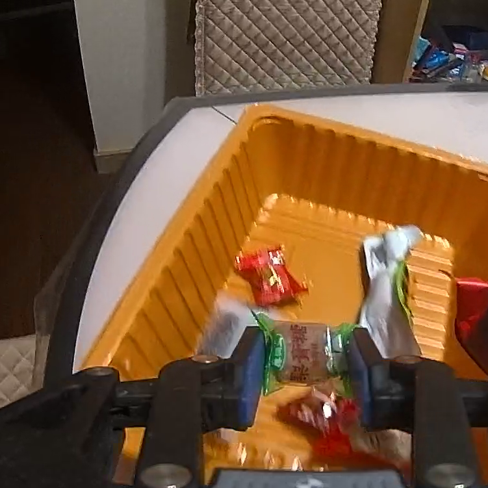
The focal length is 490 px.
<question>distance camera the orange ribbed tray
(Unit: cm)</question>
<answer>About 31.5 cm.</answer>
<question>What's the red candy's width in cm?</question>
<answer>About 2.8 cm.</answer>
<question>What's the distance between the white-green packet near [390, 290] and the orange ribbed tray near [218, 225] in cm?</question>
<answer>About 12.0 cm.</answer>
